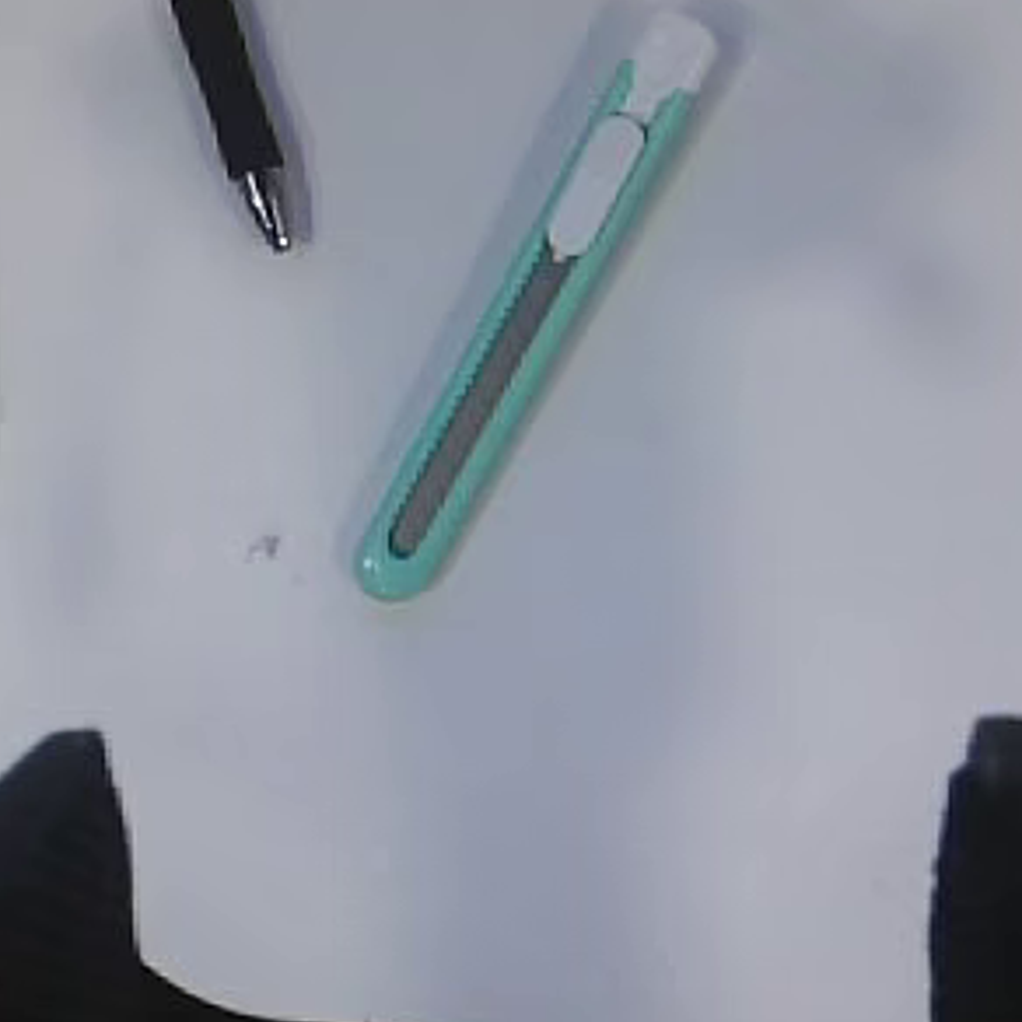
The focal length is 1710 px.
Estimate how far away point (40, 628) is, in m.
0.359
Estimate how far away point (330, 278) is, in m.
0.347
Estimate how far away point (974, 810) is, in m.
0.109
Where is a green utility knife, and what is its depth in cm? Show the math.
Position in the image: (638, 127)
Endpoints: (376, 597), (696, 22)
Apparent span = √((696 - 376)² + (597 - 22)²) = 658 px
True span ≈ 12.7 cm
Distance from the camera = focal length · true span / apparent span = 1710 · 12.7 / 658 = 33.0 cm
